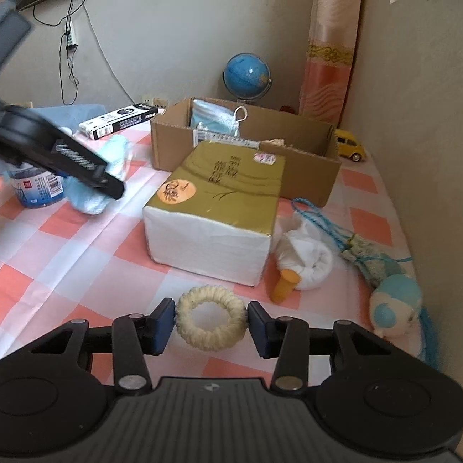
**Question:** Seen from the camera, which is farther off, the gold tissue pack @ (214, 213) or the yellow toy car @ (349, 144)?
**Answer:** the yellow toy car

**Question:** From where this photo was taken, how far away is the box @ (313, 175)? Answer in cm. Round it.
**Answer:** 27 centimeters

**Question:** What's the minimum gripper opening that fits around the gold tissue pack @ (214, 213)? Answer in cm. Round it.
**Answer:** 9 centimeters

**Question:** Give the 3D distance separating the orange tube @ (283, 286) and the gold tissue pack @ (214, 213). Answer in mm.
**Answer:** 73 millimeters

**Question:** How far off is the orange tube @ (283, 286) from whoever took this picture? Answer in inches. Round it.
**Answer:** 7 inches

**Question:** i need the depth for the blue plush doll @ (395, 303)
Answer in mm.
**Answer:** 158 millimeters

